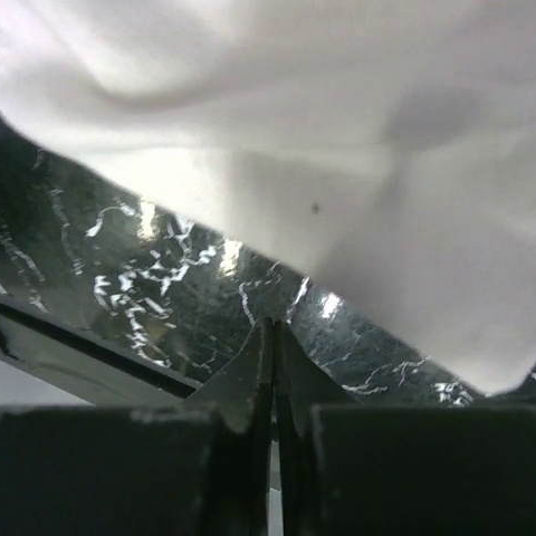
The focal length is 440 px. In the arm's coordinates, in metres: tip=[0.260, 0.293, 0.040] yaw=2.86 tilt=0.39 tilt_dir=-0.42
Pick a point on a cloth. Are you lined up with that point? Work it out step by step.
Cloth: pixel (424, 153)
Going straight down, the gripper lands at: (305, 266)
Gap right in the picture ≈ 0.033 m
Gap up in the picture ≈ 0.074 m
Picture right, in the arm's axes = (cos(yaw), sin(yaw)) = (cos(2.86), sin(2.86)) = (-0.961, 0.278)
Picture up, in the arm's axes = (-sin(yaw), cos(yaw)) = (-0.278, -0.961)
Move = gap right × picture right + gap up × picture up = 0.033 × (-0.961, 0.278) + 0.074 × (-0.278, -0.961) = (-0.052, -0.062) m
Target = tip + move = (0.260, 0.293) + (-0.052, -0.062) = (0.208, 0.231) m
Distance to move = √((-0.052)² + (-0.062)²) = 0.081 m
Lined up (within 0.02 m)? 0.081 ≥ 0.02, so no
